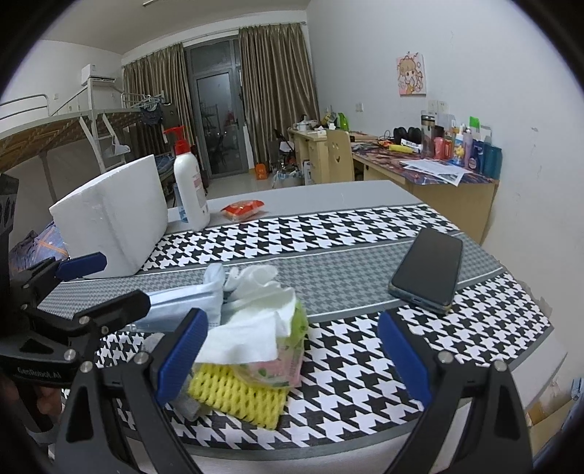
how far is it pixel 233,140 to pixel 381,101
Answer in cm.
280.3 cm.
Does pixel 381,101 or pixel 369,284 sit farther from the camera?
Pixel 381,101.
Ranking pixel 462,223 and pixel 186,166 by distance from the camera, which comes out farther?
Pixel 462,223.
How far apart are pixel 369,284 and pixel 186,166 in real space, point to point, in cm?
33.9 cm.
